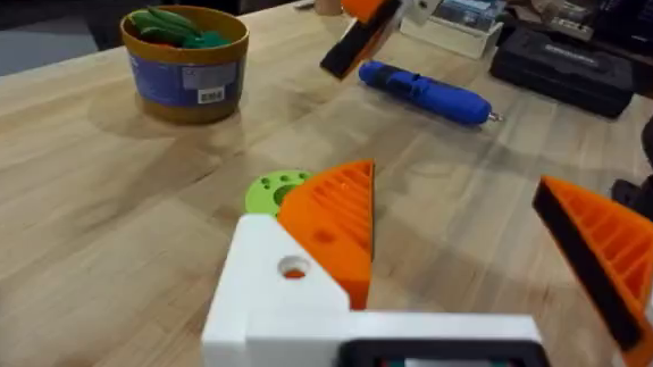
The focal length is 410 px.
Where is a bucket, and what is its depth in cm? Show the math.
Pixel: (189, 78)
Opposite edges: (131, 64), (244, 64)
Size in pixels = 244 - 131 = 113 px
Actual size ≈ 11.6 cm
Distance = focal length · actual size / size in pixels = 410 · 11.6 / 113 = 42.1 cm
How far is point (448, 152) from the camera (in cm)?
53.3
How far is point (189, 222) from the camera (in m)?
0.37
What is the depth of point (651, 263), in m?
0.12
